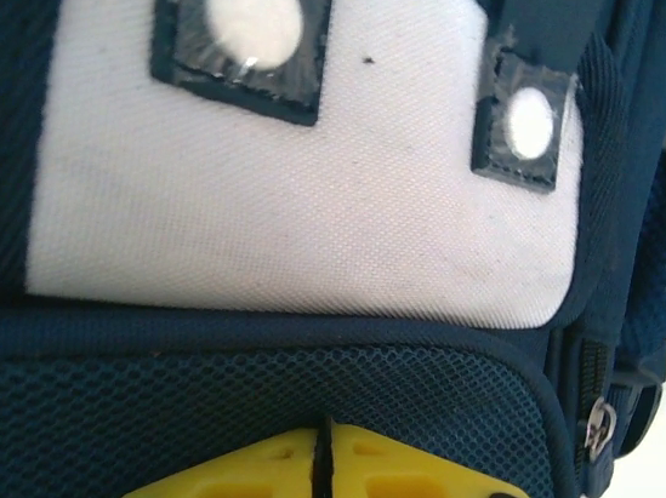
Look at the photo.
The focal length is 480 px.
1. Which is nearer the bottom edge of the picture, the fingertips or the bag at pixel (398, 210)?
The fingertips.
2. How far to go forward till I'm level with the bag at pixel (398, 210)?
About 7 millimetres.
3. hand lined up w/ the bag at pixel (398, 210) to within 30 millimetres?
No
